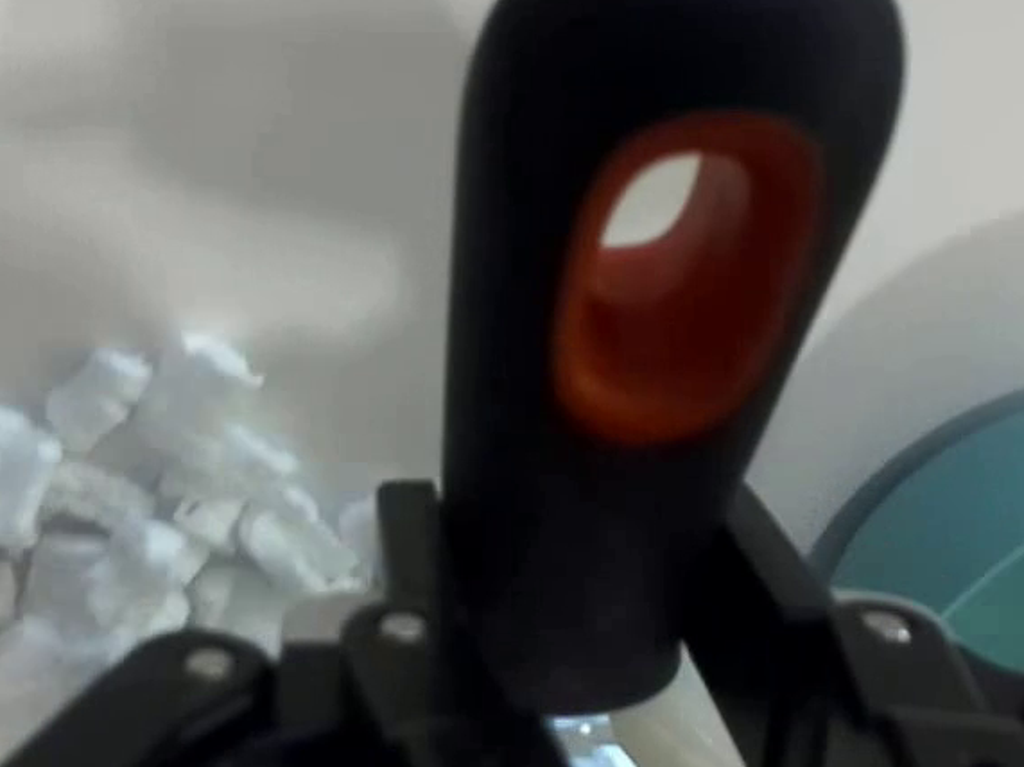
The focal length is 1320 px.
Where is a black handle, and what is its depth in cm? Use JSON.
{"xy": [689, 36], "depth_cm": 10.5}
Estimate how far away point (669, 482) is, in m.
0.143
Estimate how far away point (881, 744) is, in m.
0.101
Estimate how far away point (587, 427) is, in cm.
13.6
